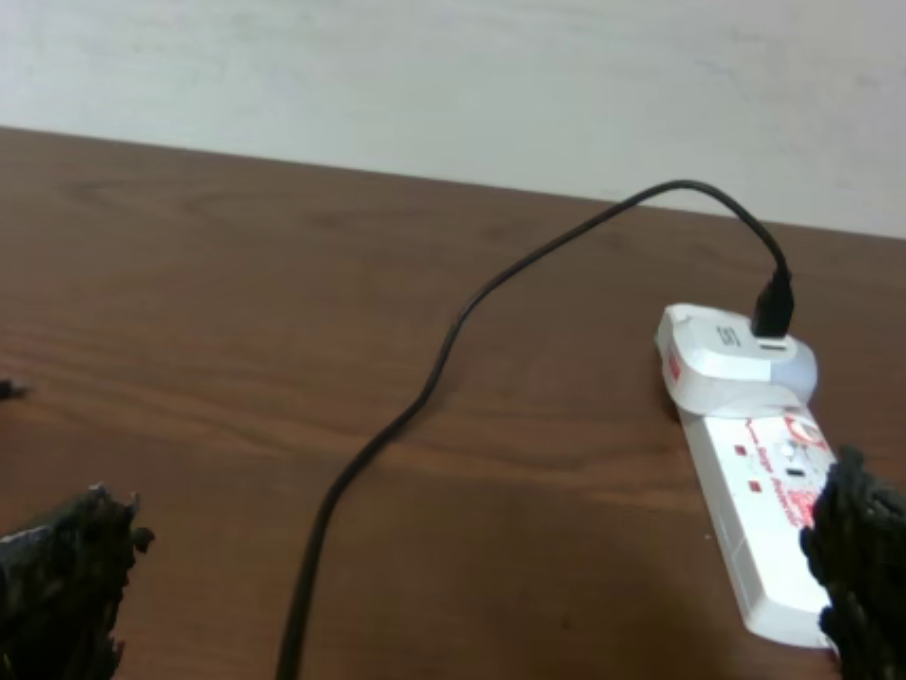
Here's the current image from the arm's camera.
<question>If a gradient fades the image to black at its top edge, which of the charger at column 737, row 356 or the white socket at column 765, row 490 would be dimmed more?</question>
<answer>the charger</answer>
<question>Is the white socket at column 765, row 490 less or more of a hazard to an arm working on the right side of the view than to one on the left?</question>
<answer>more</answer>
